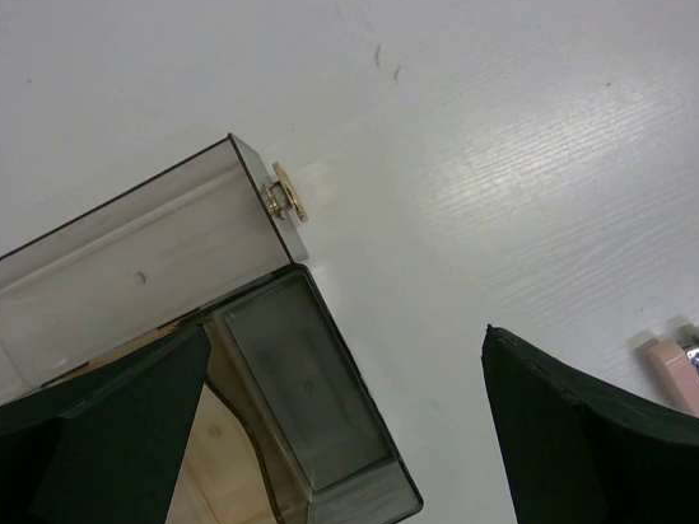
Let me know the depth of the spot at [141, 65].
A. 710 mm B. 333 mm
B
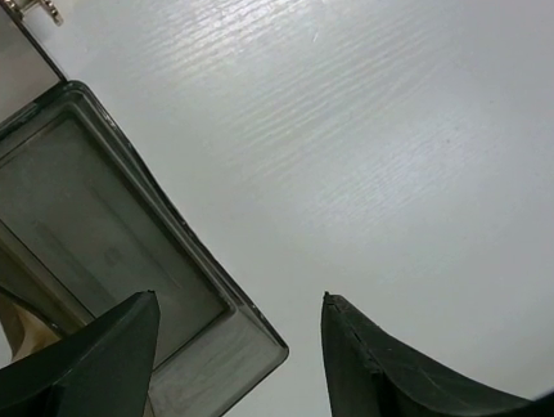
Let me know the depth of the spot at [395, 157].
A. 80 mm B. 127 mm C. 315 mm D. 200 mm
C
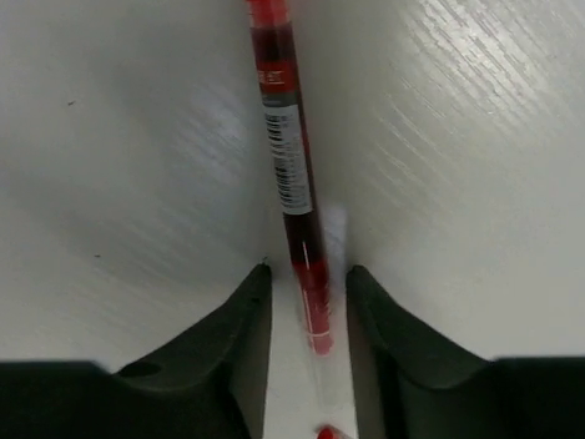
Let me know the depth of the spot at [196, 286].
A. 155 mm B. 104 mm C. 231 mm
A
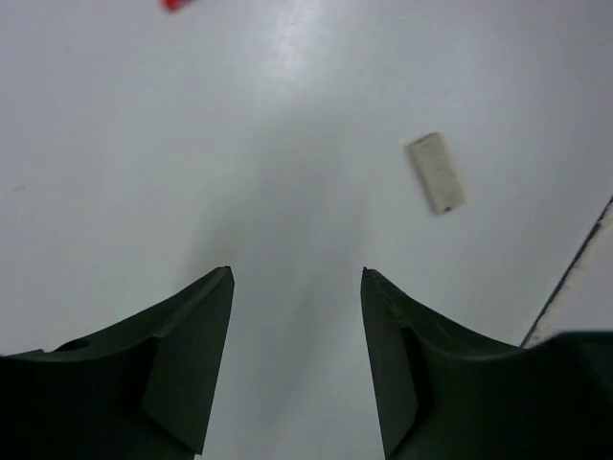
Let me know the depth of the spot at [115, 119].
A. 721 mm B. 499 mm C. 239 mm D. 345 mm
C
